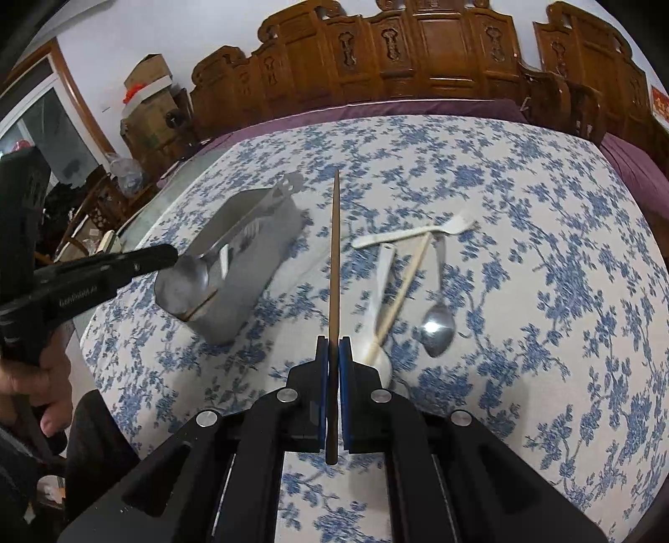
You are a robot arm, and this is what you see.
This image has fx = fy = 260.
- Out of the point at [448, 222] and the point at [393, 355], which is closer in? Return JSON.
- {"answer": "point at [393, 355]"}
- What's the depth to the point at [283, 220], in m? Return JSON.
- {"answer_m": 0.302}
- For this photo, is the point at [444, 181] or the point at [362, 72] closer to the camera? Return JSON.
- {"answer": "point at [444, 181]"}
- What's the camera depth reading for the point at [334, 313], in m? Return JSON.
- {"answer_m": 0.133}
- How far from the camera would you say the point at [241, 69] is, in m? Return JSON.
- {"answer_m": 1.115}
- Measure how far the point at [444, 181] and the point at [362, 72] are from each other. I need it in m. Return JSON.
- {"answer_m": 1.055}
